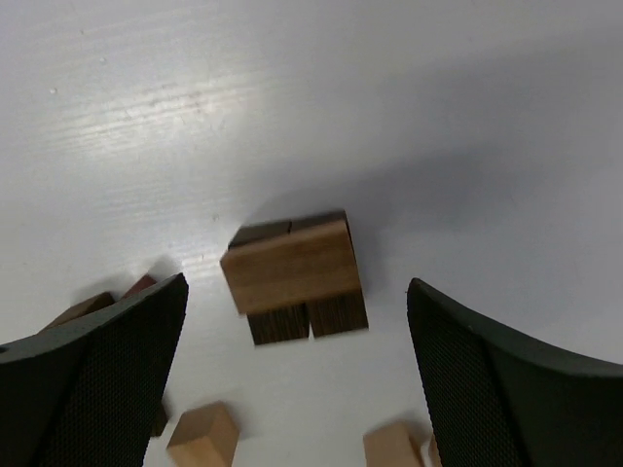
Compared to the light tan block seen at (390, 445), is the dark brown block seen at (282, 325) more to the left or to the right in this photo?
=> Left.
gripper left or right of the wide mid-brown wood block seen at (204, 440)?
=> Right.
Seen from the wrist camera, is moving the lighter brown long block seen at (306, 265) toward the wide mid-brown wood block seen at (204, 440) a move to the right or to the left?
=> Left.
